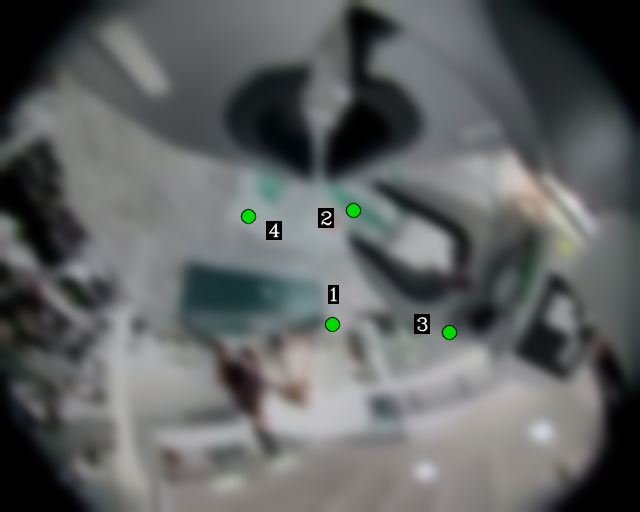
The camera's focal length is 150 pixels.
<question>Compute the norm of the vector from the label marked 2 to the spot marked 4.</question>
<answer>Around 93mm</answer>
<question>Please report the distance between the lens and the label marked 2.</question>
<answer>Around 130mm</answer>
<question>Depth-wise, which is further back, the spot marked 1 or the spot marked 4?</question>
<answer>The spot marked 1</answer>
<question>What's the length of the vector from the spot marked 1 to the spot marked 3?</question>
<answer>Around 754mm</answer>
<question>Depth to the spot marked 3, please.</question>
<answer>Around 91mm</answer>
